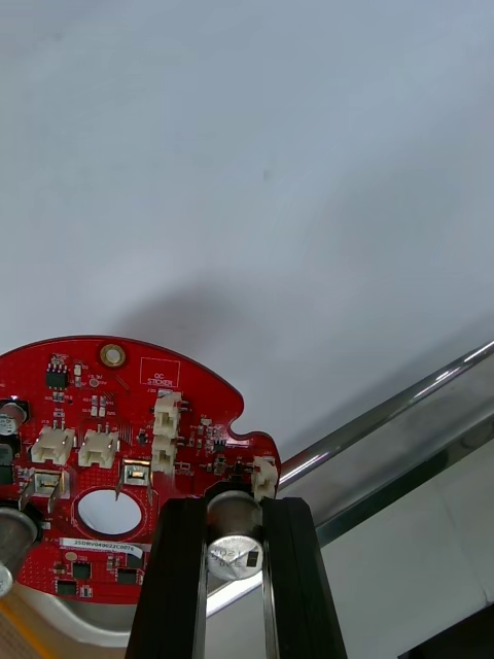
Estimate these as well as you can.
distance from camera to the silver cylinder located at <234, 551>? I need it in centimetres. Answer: That's 9 centimetres.
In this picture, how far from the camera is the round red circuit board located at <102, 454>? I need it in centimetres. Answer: I'd estimate 11 centimetres.
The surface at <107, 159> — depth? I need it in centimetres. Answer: The camera is 15 centimetres from the surface at <107, 159>.
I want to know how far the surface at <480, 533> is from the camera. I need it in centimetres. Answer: Looks like 22 centimetres.
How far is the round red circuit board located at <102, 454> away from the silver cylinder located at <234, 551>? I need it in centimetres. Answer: About 4 centimetres, straight-line.
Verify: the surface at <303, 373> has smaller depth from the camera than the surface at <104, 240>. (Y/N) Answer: N
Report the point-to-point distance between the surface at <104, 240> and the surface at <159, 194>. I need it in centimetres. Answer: ~3 centimetres
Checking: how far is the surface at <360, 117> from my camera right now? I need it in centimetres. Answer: About 16 centimetres from the camera.
